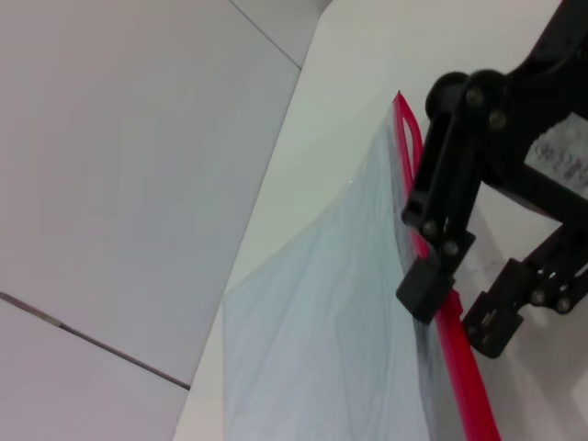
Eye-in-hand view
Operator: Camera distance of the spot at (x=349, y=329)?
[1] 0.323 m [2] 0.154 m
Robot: 1
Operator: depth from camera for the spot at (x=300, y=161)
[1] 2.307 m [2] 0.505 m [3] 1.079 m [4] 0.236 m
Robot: 2
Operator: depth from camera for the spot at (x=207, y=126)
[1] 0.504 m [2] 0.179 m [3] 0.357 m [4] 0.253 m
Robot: 1
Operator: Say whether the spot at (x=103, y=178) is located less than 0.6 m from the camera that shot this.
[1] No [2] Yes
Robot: 2
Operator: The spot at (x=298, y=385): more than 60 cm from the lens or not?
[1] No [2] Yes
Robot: 1
